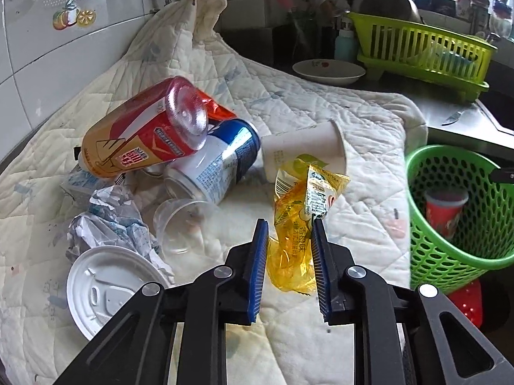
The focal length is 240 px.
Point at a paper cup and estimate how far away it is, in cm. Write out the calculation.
Pixel: (319, 144)
Edges: (263, 159), (343, 146)
Apparent size = sqrt((343 - 263)^2 + (159 - 146)^2) = 81 px
Physical size: about 8.2 cm
Depth = focal length * physical size / apparent size = 240 * 8.2 / 81 = 24.3 cm
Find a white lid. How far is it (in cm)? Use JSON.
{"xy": [106, 276], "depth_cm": 13.4}
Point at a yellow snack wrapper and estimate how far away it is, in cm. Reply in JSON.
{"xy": [293, 224], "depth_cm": 12.5}
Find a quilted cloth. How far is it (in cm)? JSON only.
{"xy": [288, 363], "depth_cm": 12.7}
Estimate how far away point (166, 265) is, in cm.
17.7
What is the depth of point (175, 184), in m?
0.205
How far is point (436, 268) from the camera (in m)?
0.276
